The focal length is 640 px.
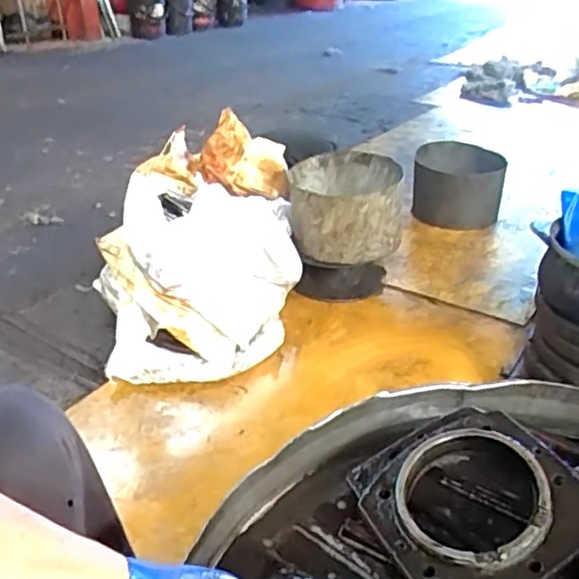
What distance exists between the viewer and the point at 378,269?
1714 millimetres

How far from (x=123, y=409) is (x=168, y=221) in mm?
462

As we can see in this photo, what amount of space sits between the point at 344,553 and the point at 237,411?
2.510 feet

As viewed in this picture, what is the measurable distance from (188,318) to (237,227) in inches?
10.26

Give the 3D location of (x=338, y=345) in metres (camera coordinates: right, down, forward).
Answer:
(0.112, 0.126, 1.447)

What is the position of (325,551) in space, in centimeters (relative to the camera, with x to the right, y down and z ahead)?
(3.1, 22.3, 54.4)

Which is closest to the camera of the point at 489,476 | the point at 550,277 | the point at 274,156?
the point at 489,476

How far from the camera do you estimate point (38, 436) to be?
46.4 cm

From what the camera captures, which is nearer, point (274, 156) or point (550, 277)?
point (550, 277)

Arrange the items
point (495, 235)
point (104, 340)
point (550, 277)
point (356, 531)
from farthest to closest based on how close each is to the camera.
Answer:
1. point (495, 235)
2. point (104, 340)
3. point (550, 277)
4. point (356, 531)

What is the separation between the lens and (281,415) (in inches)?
49.53

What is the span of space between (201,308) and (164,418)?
0.846ft

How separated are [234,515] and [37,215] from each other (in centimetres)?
177.1

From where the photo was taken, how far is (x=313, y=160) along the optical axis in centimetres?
166.5

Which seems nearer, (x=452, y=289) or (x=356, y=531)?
(x=356, y=531)

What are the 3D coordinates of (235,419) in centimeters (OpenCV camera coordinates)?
(-10.6, 25.6, 126.2)

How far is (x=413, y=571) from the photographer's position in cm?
48.6

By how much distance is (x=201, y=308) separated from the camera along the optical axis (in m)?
1.399

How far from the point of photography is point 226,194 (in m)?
1.562

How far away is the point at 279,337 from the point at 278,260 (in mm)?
192

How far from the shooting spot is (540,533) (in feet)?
1.547

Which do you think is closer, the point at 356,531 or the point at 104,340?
the point at 356,531

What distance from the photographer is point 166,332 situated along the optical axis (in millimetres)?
1397
